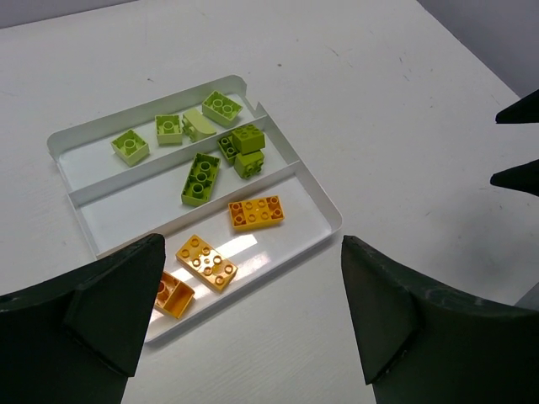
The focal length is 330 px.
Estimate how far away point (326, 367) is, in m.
0.358
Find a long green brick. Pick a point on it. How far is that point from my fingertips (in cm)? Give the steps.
Where the fingertips would meet: at (251, 242), depth ≈ 14.9 cm
Long green brick: at (200, 179), depth ≈ 41.7 cm
Forward = object depth - fingertip depth = 41.7 - 14.9 = 26.8 cm
Right of the fingertips ≈ -7.3 cm
Down from the fingertips ≈ -4.9 cm
Straight-line distance = √(forward² + right² + down²) = √(26.8² + (-7.3)² + (-4.9)²) = 28.2 cm
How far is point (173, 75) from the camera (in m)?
0.494
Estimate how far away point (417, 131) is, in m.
0.529
